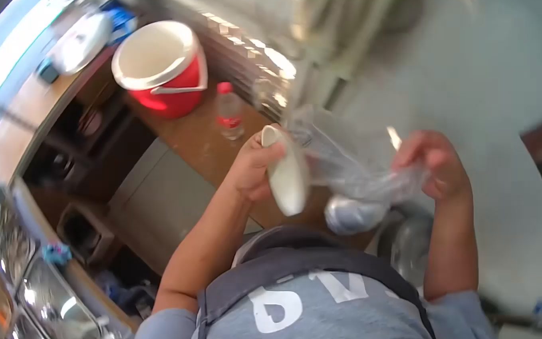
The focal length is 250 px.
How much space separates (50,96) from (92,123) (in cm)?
27.8

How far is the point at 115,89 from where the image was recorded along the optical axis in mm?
916

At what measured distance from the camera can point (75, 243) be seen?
765mm

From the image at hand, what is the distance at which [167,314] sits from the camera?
23.6 cm

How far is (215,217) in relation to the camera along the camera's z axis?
33.1cm

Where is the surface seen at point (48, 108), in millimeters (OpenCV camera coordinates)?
(-854, -253, 635)

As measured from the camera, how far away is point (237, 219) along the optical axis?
343mm

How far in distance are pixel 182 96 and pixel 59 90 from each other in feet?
1.619

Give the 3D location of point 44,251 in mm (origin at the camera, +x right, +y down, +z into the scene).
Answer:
(-600, 214, 413)

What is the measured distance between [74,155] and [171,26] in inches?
28.92

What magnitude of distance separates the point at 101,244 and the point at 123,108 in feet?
2.057

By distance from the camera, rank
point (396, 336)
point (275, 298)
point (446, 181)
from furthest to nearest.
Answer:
point (446, 181) → point (275, 298) → point (396, 336)

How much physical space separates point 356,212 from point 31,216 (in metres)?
0.982

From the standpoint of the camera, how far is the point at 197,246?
1.039 ft

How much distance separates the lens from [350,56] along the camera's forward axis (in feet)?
1.187

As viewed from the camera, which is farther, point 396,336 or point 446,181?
point 446,181

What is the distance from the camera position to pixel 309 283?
0.617 ft

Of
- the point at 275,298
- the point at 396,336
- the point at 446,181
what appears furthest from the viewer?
the point at 446,181

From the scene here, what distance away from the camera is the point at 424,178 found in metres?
0.232

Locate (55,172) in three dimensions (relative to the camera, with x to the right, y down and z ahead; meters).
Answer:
(-0.926, 0.000, 0.756)

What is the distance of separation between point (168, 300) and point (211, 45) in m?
0.804

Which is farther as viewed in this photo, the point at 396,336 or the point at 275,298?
the point at 275,298
